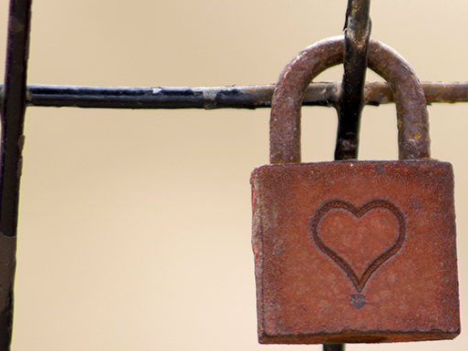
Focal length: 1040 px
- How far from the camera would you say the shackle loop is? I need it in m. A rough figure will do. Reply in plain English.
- I'd say 0.18 m.
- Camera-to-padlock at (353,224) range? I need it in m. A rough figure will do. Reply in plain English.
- 0.18 m from the camera.
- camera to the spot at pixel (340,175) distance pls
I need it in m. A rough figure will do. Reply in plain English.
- It's roughly 0.18 m from the lens.
